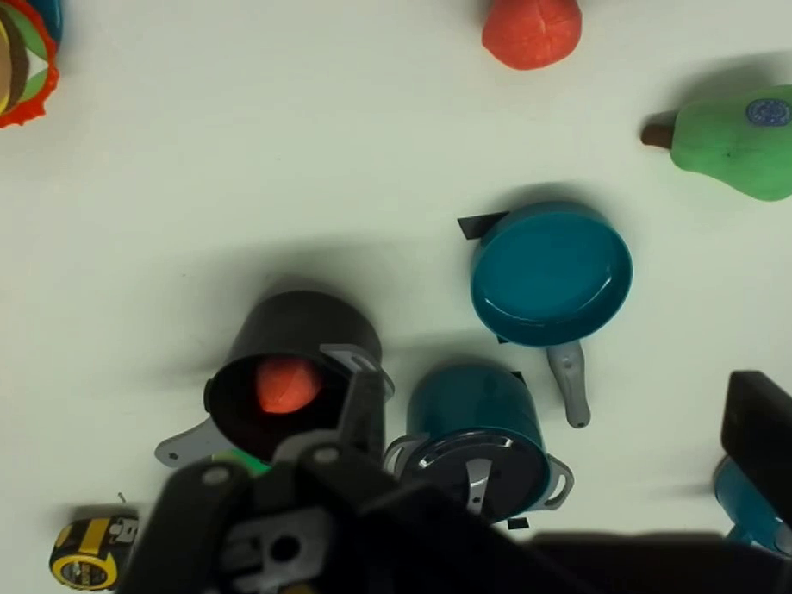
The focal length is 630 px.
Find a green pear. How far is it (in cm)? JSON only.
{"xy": [752, 142], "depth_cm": 36.4}
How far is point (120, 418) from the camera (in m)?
0.550
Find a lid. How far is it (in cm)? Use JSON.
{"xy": [516, 474], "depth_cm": 47.2}
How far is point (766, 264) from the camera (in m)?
0.471
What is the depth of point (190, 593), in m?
0.083
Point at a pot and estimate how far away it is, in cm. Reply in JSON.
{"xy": [474, 401], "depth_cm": 47.0}
